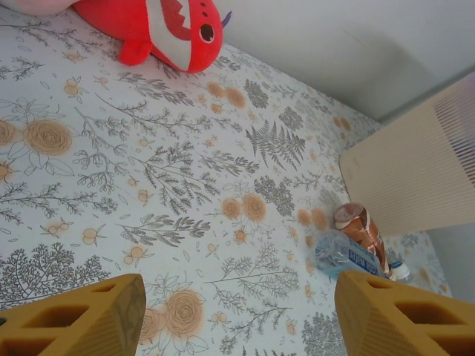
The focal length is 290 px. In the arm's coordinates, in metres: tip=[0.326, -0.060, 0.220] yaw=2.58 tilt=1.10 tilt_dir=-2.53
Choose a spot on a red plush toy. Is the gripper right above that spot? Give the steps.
Red plush toy: at (163, 30)
Going straight down, the gripper lands at: (88, 322)
Gap right in the image ≈ 0.000 m
Gap up in the image ≈ 0.320 m
Image right, in the arm's axes = (cos(yaw), sin(yaw)) = (cos(2.58), sin(2.58)) = (-0.846, 0.533)
Image up, in the arm's axes = (-sin(yaw), cos(yaw)) = (-0.533, -0.846)
Move = gap right × image right + gap up × image up = 0.000 × (-0.846, 0.533) + 0.320 × (-0.533, -0.846) = (-0.171, -0.271) m
Target = tip + move = (0.326, -0.060) + (-0.171, -0.271) = (0.155, -0.331) m
Distance to move = √((-0.171)² + (-0.271)²) = 0.320 m
Lined up (within 0.02 m)? 0.320 ≥ 0.02, so no
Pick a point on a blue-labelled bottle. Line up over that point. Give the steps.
Blue-labelled bottle: at (345, 256)
Going straight down, the gripper lands at: (88, 322)
Gap right in the image ≈ 0.305 m
Gap up in the image ≈ 0.089 m
Image right, in the arm's axes = (cos(yaw), sin(yaw)) = (cos(2.58), sin(2.58)) = (-0.846, 0.533)
Image up, in the arm's axes = (-sin(yaw), cos(yaw)) = (-0.533, -0.846)
Move = gap right × image right + gap up × image up = 0.305 × (-0.846, 0.533) + 0.089 × (-0.533, -0.846) = (-0.305, 0.087) m
Target = tip + move = (0.326, -0.060) + (-0.305, 0.087) = (0.021, 0.027) m
Distance to move = √((-0.305)² + 0.087²) = 0.317 m
Lined up before moving (within 0.02 m)? 0.317 ≥ 0.02, so no
